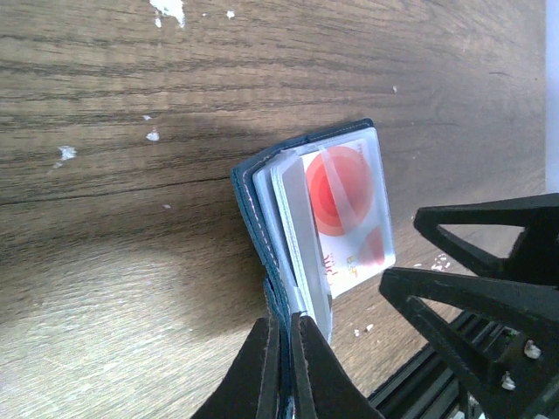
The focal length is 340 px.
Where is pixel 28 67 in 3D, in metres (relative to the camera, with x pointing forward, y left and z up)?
(0.116, 0.087, 0.050)

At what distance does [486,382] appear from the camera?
5.69 inches

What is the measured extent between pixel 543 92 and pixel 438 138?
1.197ft

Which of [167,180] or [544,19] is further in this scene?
[544,19]

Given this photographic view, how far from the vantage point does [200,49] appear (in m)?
0.16

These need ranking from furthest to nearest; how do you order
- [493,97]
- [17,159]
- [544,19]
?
[544,19], [493,97], [17,159]

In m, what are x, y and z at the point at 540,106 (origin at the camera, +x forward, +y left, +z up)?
(0.517, -0.393, 0.162)

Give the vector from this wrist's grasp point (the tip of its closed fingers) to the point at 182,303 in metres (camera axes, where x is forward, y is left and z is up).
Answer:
(0.061, 0.047, -0.007)

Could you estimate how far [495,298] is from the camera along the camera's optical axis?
129mm

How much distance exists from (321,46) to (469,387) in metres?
0.20

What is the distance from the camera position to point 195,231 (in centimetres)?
15.9

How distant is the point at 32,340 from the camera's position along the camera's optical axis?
0.12 m

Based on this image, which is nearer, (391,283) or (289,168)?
(289,168)

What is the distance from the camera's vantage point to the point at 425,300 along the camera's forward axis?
304 millimetres

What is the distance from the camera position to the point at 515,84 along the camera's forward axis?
44.1 centimetres

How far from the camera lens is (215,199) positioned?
0.540 feet

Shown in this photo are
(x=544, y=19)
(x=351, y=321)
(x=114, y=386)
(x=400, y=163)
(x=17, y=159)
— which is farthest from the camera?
(x=544, y=19)

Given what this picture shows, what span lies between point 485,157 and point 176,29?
0.36 metres

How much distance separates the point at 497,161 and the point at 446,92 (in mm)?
149

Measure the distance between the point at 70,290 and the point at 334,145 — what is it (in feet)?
0.48

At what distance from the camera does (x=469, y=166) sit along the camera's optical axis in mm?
356

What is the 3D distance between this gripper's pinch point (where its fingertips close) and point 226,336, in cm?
8.7

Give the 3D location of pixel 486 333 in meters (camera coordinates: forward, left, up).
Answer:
(0.385, -0.232, -0.138)

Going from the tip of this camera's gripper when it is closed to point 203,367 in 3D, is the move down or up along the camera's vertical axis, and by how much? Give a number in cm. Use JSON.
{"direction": "down", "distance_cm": 4.0}

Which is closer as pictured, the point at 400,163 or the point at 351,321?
the point at 351,321

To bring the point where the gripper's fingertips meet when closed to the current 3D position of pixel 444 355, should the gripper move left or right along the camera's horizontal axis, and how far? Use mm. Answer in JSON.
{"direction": "right", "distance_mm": 73}

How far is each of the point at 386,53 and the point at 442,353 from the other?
0.21m
